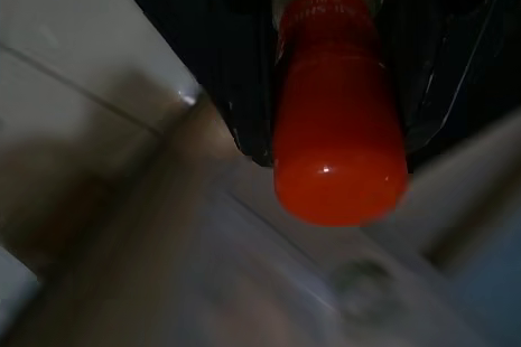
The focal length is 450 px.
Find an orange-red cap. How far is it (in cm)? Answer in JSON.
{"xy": [338, 150], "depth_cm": 6.8}
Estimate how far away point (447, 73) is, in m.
0.070
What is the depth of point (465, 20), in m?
0.062
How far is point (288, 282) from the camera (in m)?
0.424
